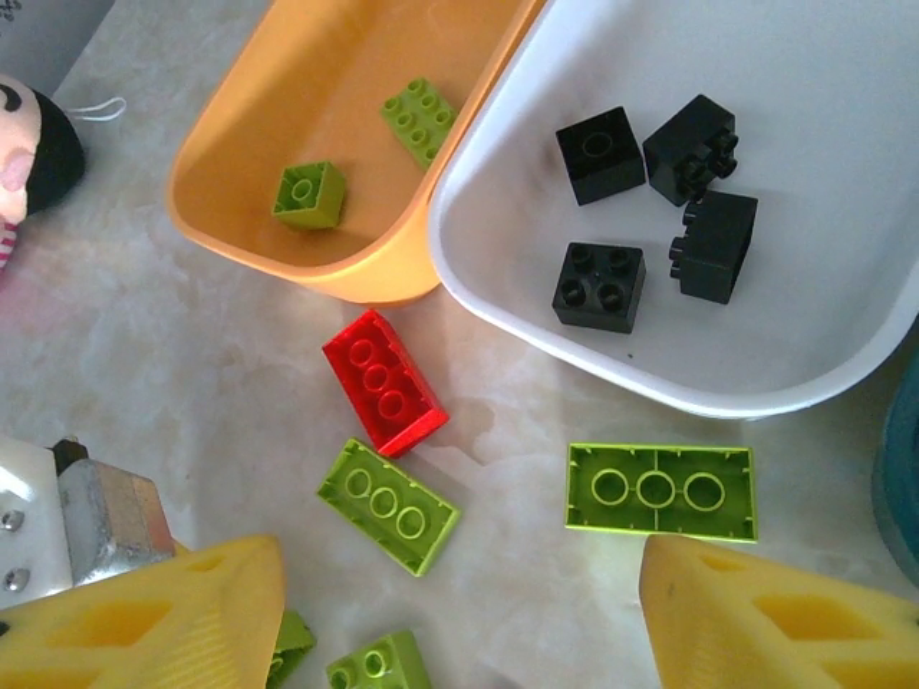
[request] the white bin located at (833,144) less than 0.2 m from the end effector fingertips
(yes/no)
[reply] No
[request] lateral delta fingertips to the orange-yellow bin located at (274,86)
(in m) Tell me briefly.
[reply] Around 0.107 m left.
[request] How far in the gripper's pointing direction does the orange-yellow bin located at (274,86) lie beyond the fingertips (m)? Tell me briefly.
[reply] Roughly 0.293 m.
